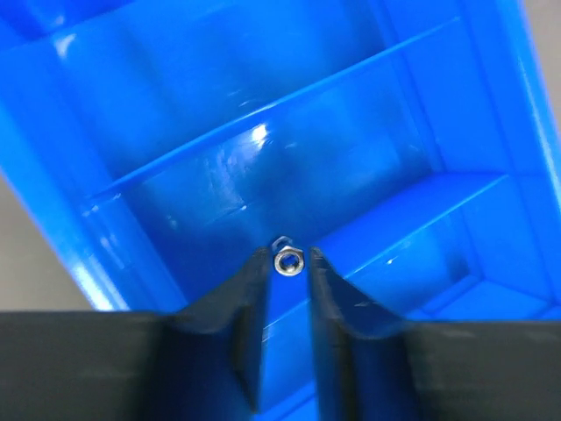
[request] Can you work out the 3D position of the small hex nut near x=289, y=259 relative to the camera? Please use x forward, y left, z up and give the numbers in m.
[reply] (0.155, -0.002, -0.022)
